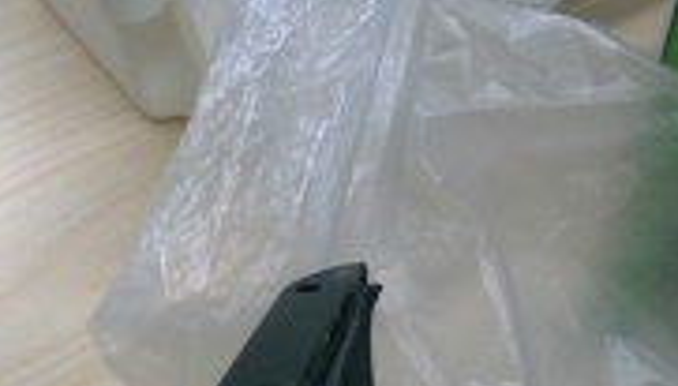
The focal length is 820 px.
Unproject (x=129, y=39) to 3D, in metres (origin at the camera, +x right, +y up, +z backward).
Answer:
(-0.059, 0.044, -0.256)

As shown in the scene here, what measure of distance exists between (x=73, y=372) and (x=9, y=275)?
4.3 centimetres

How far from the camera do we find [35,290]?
250mm

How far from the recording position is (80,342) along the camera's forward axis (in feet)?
0.775

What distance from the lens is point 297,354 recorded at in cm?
8.0

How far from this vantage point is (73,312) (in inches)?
9.58

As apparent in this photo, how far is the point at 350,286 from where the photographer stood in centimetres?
9.6

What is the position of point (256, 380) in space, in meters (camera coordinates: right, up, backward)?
(-0.007, -0.017, -0.075)

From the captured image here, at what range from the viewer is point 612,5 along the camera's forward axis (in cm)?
33.0

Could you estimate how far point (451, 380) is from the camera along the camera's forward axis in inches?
8.16

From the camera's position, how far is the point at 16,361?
0.233 metres

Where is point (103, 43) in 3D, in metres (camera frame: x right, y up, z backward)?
(-0.072, 0.046, -0.279)

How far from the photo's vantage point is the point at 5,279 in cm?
25.4
